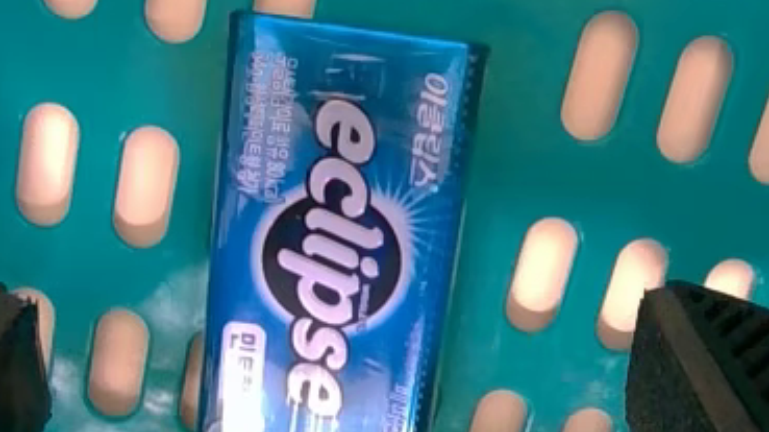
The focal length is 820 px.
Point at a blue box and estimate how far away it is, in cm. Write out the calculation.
Pixel: (349, 122)
Endpoints: (214, 245), (451, 278)
Size in the image = √((451 - 214)² + (278 - 245)²) = 239 px
Physical size ≈ 3.9 cm
Depth = focal length × physical size / size in the image = 820 × 3.9 / 239 = 13.4 cm
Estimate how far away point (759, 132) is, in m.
0.147
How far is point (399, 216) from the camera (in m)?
0.130
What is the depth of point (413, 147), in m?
0.127
